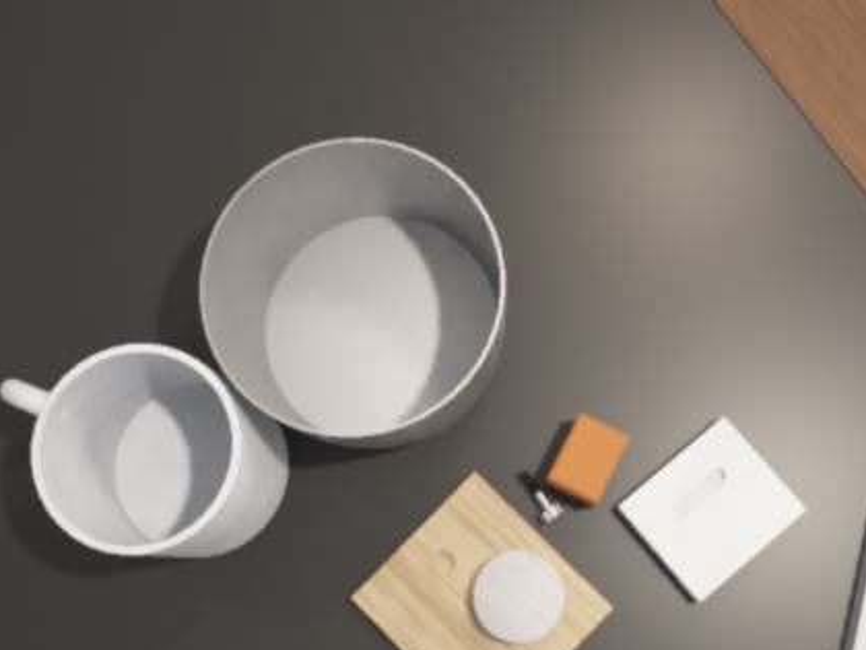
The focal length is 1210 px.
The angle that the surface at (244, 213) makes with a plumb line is 1°.
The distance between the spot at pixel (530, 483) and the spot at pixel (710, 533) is 0.088 m.
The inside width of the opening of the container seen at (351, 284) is 0.126 m.
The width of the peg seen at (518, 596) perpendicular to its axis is 0.042 m.
